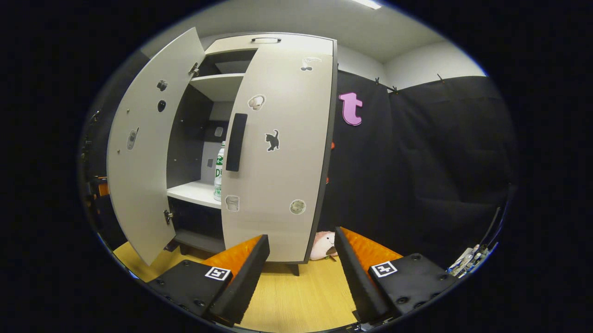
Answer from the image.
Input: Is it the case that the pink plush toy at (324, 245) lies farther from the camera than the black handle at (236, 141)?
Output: yep
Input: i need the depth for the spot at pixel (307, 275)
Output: roughly 48.0 cm
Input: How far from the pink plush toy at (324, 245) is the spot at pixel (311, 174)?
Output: roughly 45.8 cm
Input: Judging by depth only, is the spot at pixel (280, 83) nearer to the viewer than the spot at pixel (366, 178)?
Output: yep
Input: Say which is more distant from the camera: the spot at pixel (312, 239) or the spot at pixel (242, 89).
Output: the spot at pixel (312, 239)
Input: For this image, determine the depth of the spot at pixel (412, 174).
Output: roughly 79.7 cm
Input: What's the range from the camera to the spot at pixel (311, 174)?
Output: roughly 39.4 cm
